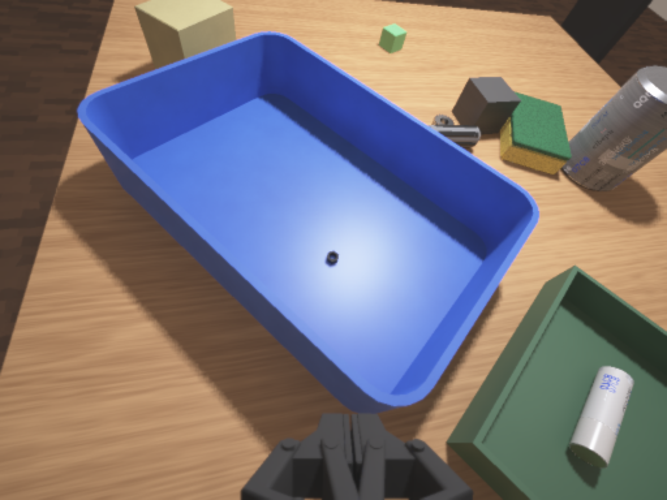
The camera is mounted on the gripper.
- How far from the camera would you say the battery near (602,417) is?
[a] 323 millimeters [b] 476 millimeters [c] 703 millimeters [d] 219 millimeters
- d
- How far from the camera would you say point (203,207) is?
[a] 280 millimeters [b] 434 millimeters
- a
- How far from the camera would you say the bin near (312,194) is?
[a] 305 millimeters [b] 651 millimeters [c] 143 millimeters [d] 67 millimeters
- a
